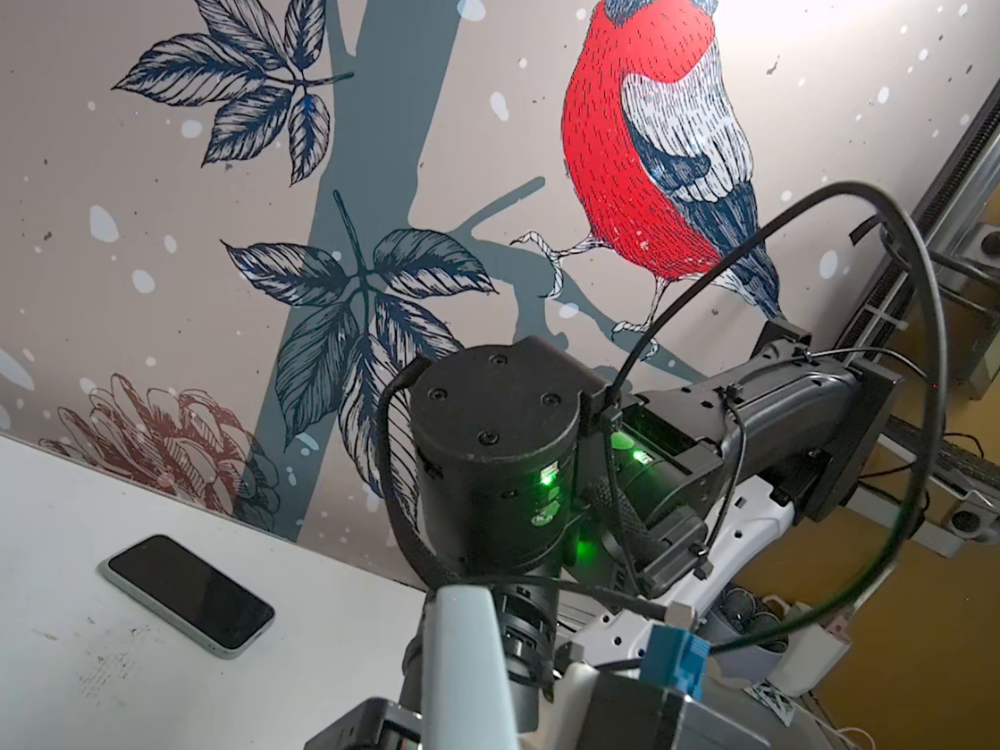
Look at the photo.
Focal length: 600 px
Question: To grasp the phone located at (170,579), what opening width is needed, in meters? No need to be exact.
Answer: 0.07 m

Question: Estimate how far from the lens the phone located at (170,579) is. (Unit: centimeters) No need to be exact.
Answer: 57 cm

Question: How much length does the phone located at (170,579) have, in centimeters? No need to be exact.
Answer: 15 cm

